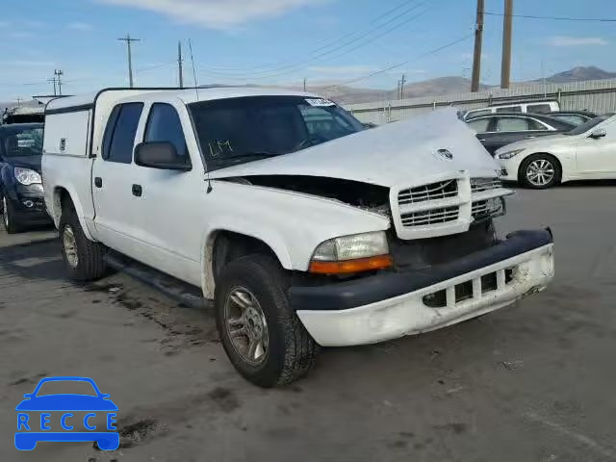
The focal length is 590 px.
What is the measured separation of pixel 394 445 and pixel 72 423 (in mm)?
1726

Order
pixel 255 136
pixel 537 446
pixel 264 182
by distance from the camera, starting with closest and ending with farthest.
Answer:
pixel 537 446, pixel 264 182, pixel 255 136

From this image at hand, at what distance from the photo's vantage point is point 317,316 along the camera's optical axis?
301cm

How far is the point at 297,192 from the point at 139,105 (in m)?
2.24

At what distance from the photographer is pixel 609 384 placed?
131 inches

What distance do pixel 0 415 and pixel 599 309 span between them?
13.7 feet

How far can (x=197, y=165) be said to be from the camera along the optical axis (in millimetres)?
3930

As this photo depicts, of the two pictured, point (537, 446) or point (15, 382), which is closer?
point (537, 446)

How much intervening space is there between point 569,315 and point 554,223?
3.68 meters

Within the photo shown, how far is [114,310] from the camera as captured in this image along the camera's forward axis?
5.17m

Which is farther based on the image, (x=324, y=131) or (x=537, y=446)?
(x=324, y=131)

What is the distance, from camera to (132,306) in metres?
5.26

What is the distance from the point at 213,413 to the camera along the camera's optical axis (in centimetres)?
323

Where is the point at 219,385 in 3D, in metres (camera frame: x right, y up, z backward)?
(-0.53, -0.94, -3.57)

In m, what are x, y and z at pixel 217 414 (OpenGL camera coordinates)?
(-0.50, -1.00, -3.22)

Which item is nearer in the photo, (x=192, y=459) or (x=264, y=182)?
(x=192, y=459)

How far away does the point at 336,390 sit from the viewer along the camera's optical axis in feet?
11.3

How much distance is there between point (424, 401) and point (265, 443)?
3.02 feet

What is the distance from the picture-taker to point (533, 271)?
3664 millimetres

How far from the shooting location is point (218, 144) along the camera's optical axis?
13.4 ft

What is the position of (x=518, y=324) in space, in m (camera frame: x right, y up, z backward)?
(1.54, -0.69, -4.30)

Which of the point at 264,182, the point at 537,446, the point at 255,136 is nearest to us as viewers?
the point at 537,446

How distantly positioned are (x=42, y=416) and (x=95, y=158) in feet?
9.07
